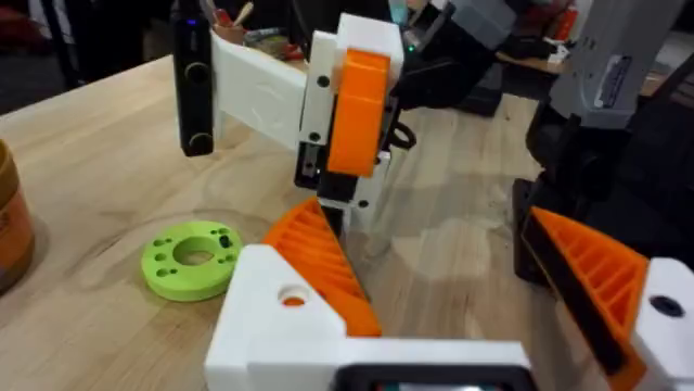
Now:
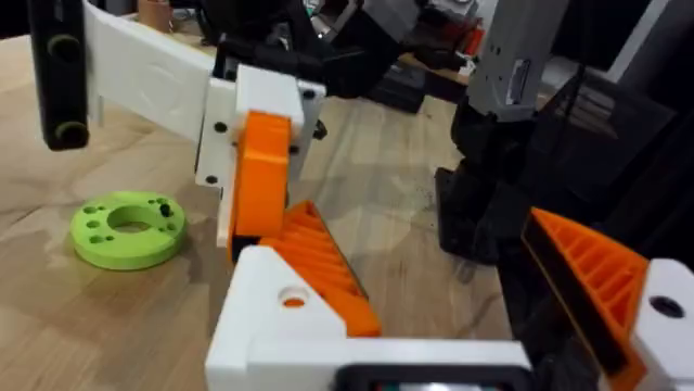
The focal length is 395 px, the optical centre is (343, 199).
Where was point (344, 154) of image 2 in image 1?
[409, 169]
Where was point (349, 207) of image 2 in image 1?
[412, 229]
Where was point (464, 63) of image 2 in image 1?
[554, 50]
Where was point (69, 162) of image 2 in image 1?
[149, 193]
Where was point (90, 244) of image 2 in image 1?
[157, 277]
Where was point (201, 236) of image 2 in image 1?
hidden
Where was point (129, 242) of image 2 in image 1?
[191, 275]
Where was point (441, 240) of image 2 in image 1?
[517, 266]
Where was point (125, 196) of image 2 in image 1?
[190, 227]
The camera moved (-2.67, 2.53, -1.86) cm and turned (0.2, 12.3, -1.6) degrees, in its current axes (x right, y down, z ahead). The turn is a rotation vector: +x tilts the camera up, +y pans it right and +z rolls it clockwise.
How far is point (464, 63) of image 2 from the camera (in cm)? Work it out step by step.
Same point in image 1: (554, 50)
Lens distortion: small
Without the rotation = (554, 50) rotated by (-0.2, -12.3, 1.6) degrees = (458, 68)
Shift in x = 458 - 464 = -6 px, too small to triangulate
Depth ≈ 156.4 cm
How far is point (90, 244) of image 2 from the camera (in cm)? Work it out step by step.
Same point in image 1: (157, 277)
Lens distortion: small
Without the rotation = (157, 277) rotated by (-0.2, -12.3, 1.6) degrees = (37, 282)
Shift in x = 37 - 90 = -53 px
Pixels from centre = 37 - 343 = -306 px
Depth = (focal length * move right - pixels from centre * move ahead) / shift = (395 * (-2.67) - (-306) * (-1.86)) / (-53) = (-1054.65 - 569.16) / (-53) = -1623.81 / (-53) = 30.6 cm
